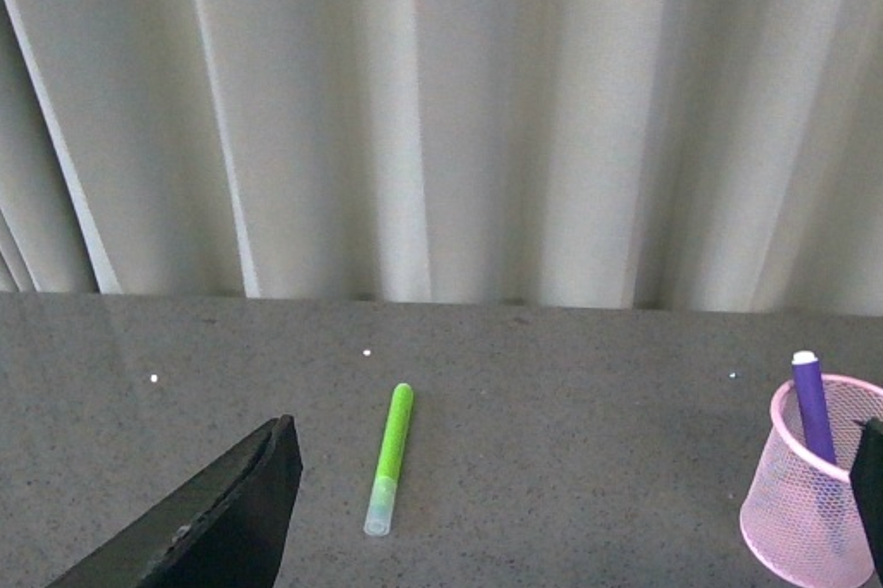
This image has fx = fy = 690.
> Would the gripper have to move left or right to meet the purple pen at pixel 813,408?
Right.
> how far the cup at pixel 833,485 from gripper fingers
No need to be exact.
0.31 meters.
> What is the forward (approach-axis) distance from the jaw tips to the purple pen at pixel 813,408? No need to be exact.
0.23 meters.
